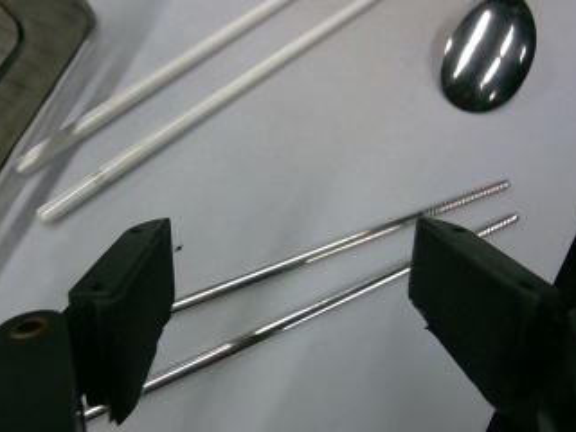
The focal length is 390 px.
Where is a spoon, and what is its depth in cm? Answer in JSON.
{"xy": [492, 42], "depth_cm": 17.6}
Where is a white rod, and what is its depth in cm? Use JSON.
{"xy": [54, 209], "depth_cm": 17.4}
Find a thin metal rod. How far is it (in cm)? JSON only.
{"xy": [191, 364], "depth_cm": 16.5}
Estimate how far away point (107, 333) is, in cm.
6.6
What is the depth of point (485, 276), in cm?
7.5
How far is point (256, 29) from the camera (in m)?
0.19
